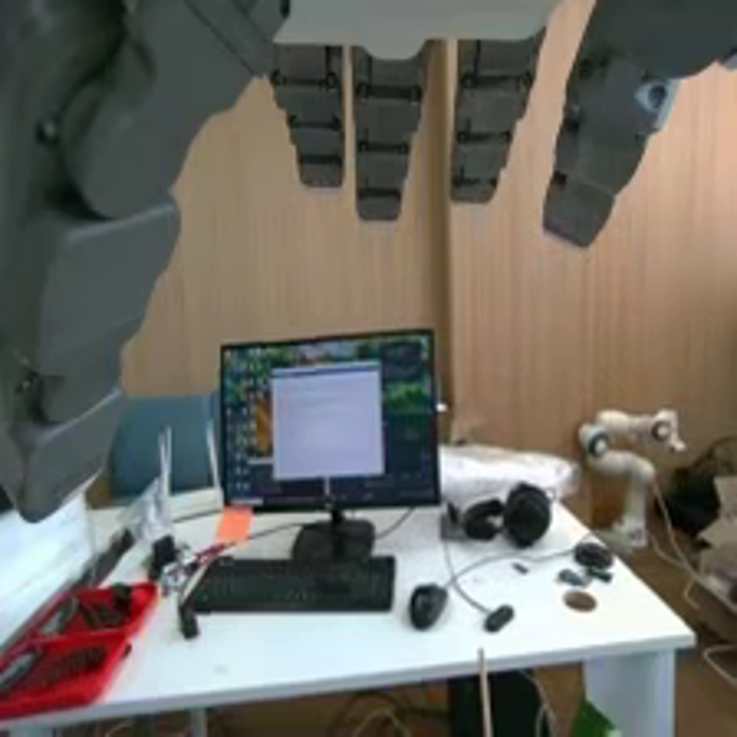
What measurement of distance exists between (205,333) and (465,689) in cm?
219.5

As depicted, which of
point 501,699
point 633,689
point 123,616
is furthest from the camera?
point 501,699

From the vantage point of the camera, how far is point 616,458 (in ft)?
8.218

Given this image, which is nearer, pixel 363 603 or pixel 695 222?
pixel 363 603

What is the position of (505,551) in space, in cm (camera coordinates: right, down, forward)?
(30.9, 32.6, 105.6)

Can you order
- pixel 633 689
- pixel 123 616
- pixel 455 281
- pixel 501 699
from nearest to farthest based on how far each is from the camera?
pixel 633 689
pixel 123 616
pixel 501 699
pixel 455 281

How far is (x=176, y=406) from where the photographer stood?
254.4 centimetres

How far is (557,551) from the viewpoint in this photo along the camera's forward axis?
3.388 feet

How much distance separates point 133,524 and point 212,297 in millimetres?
1784

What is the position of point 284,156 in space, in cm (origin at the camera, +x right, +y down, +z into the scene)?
(-53.4, -95.8, 271.3)

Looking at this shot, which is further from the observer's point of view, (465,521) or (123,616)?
(465,521)

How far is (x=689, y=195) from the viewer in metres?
2.731

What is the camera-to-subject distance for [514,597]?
89.6 centimetres

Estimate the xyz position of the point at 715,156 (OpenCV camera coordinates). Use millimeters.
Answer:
(2091, -971, 2731)

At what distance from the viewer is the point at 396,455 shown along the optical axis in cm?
109.4

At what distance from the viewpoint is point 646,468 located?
2467 mm

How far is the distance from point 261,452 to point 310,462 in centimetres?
12.7

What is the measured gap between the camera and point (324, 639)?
82.6 cm

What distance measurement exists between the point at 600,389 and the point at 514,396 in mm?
548

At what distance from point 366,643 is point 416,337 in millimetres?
531

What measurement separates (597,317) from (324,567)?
2.320m

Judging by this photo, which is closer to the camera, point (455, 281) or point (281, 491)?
point (281, 491)

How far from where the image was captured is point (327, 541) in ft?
3.686
